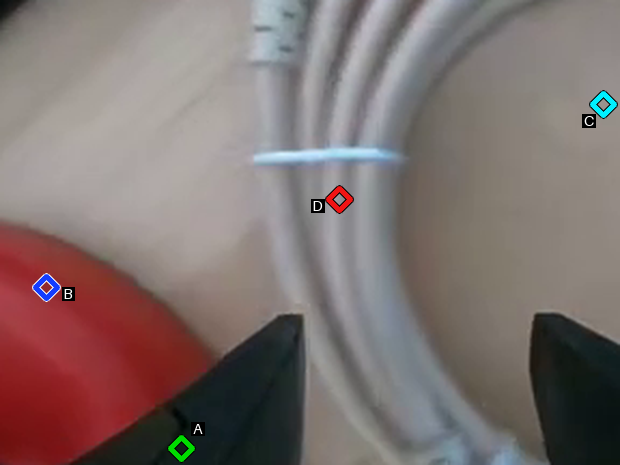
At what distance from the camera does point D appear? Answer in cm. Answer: approximately 12.0 centimetres
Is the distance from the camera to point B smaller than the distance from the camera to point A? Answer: no
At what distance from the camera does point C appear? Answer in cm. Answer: approximately 12.1 centimetres
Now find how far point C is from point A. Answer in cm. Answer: approximately 9.5 centimetres
